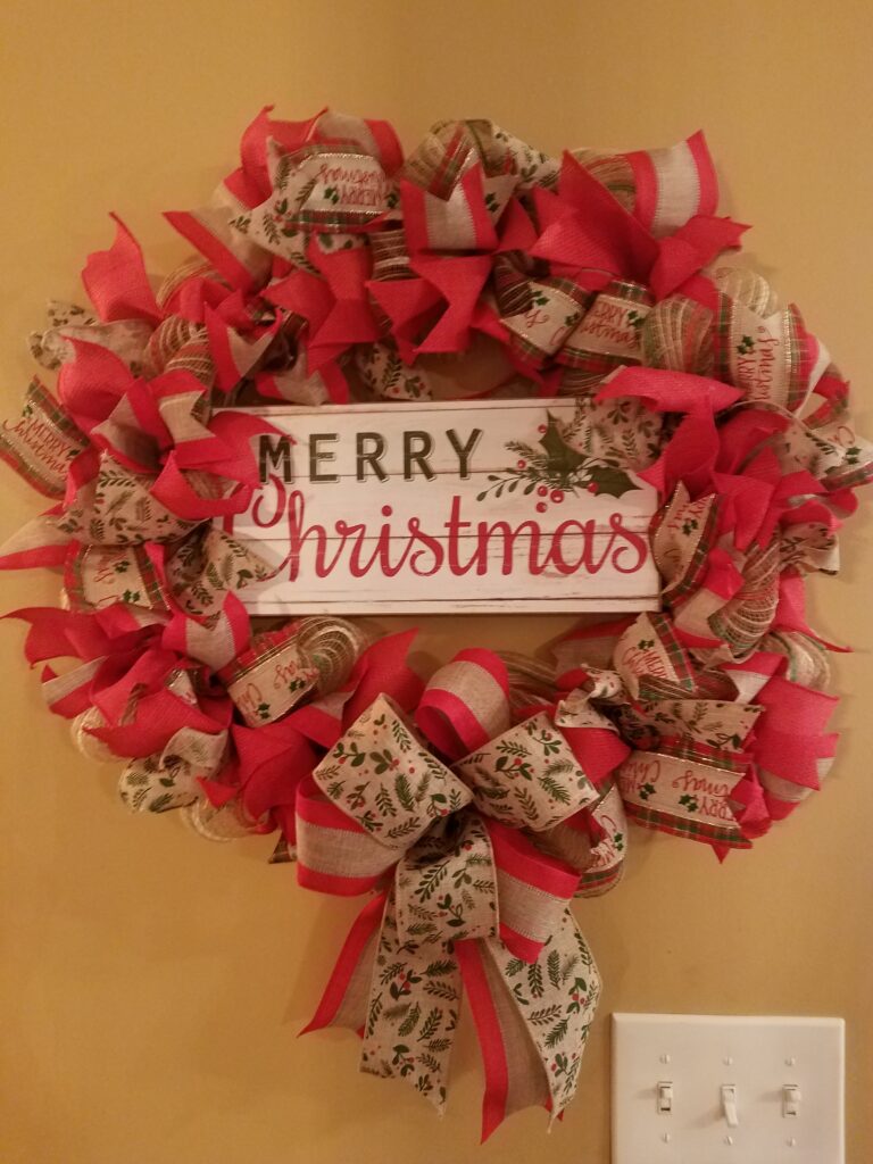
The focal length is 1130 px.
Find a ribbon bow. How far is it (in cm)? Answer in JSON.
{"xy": [457, 888], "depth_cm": 74.2}
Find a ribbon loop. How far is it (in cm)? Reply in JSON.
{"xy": [389, 778], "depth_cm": 73.5}
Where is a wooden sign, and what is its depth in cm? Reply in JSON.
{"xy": [446, 512], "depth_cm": 80.4}
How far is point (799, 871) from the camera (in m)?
0.83
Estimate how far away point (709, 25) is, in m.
0.82
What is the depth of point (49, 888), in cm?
88.5
